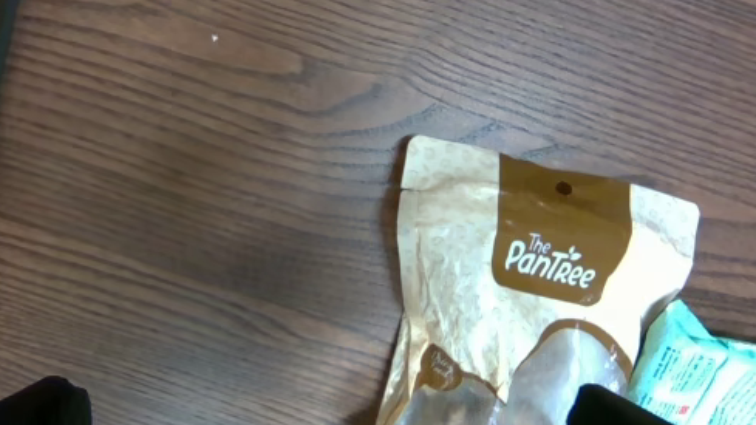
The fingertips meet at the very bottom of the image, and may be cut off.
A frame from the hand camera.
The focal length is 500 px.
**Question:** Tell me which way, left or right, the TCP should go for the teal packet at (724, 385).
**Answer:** Right

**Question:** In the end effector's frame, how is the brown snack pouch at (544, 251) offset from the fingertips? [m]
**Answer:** 0.101m to the right, 0.036m down and 0.130m forward

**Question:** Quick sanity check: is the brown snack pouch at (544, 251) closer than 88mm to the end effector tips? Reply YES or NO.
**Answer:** NO

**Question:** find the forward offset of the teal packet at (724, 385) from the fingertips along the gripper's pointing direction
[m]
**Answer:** Roughly 0.113m

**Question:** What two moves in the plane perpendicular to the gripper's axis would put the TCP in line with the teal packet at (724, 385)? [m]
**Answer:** 0.195m to the right and 0.101m down

